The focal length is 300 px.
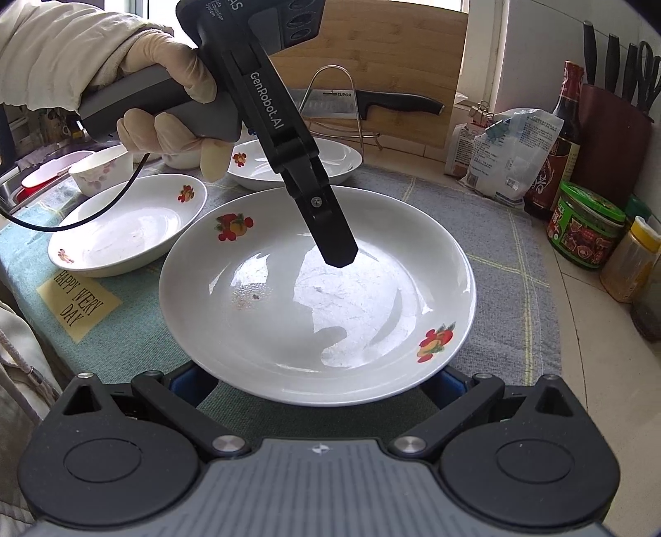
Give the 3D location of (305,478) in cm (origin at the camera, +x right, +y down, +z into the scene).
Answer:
(-0.2, 3.4, 4.6)

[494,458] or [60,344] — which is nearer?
[494,458]

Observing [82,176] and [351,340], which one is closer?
[351,340]

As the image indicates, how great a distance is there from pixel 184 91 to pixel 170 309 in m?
0.13

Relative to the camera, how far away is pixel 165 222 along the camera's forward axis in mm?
289

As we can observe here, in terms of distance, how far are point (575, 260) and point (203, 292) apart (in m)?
0.39

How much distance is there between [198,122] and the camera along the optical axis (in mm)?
155

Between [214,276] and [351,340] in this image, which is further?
[214,276]

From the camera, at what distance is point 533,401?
62 millimetres

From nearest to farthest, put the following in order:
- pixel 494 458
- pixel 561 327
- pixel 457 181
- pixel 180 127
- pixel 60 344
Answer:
pixel 494 458 < pixel 180 127 < pixel 60 344 < pixel 561 327 < pixel 457 181

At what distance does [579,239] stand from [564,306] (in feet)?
0.36

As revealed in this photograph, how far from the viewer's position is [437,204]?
1.148ft

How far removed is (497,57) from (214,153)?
0.58 m

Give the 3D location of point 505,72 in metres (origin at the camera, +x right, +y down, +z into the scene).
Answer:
(0.303, -0.344, 0.343)

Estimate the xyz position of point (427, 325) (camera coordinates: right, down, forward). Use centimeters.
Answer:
(5.1, 2.0, 14.0)

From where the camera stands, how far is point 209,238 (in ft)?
0.59

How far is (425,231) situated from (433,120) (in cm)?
29.4

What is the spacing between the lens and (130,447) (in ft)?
0.16

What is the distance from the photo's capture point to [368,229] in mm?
210

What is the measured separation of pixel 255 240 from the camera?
198 mm

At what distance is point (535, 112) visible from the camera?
286mm

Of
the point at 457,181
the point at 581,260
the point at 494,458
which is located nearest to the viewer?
the point at 494,458

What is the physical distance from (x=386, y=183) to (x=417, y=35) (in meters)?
0.26
